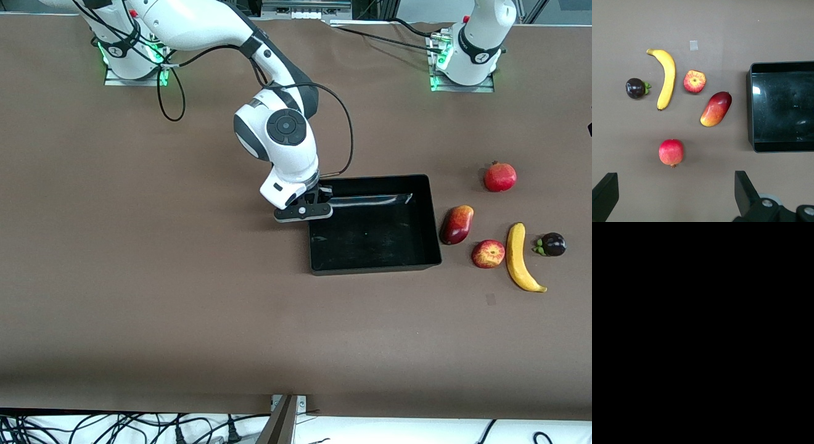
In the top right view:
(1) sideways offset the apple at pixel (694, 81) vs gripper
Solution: Right: 22 mm.
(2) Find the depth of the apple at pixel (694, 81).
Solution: Approximately 567 mm.
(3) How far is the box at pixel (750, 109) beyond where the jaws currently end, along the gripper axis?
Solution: Approximately 401 mm.
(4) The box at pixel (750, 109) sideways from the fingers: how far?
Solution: Right: 182 mm.
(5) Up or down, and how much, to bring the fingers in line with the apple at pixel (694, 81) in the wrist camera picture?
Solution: Up: 85 mm.
